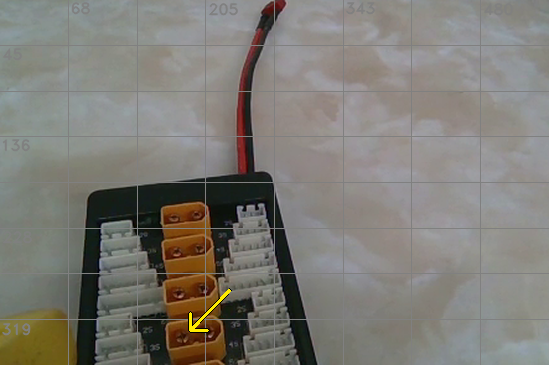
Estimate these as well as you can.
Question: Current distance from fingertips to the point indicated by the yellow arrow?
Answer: 6 cm

